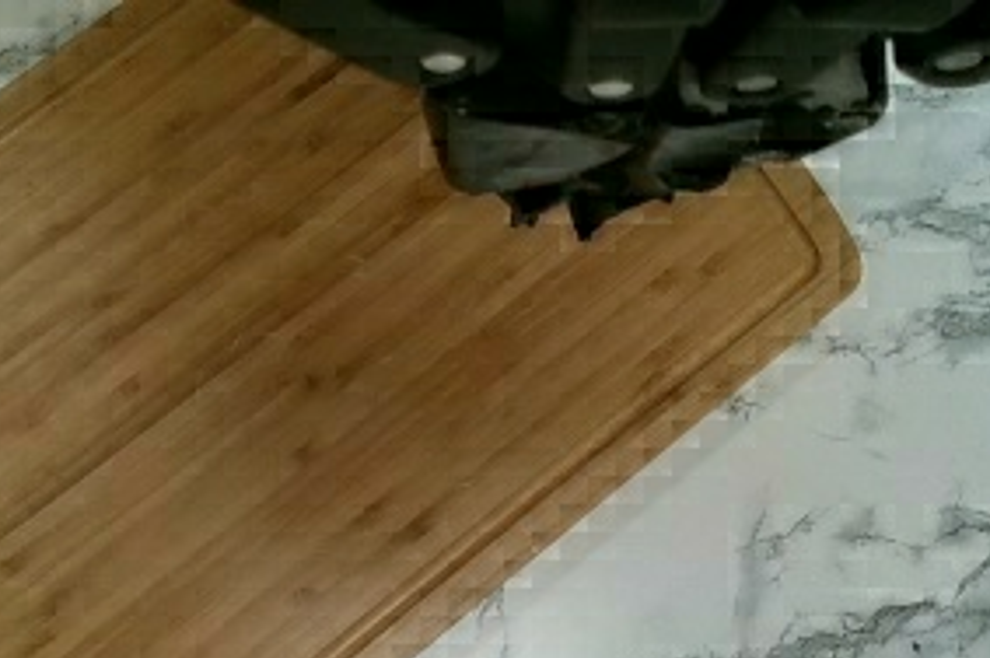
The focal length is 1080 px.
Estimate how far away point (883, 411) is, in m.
0.442
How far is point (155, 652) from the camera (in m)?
0.420
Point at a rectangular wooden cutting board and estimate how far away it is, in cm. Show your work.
Location: (274, 421)
Endpoints: (43, 61), (473, 600)
Size in the image = sqrt((473 - 43)^2 + (600 - 61)^2) = 690 px
Real size ≈ 29.6 cm
Depth = focal length * real size / size in the image = 1080 * 29.6 / 690 = 46.3 cm
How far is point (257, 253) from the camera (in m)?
0.449
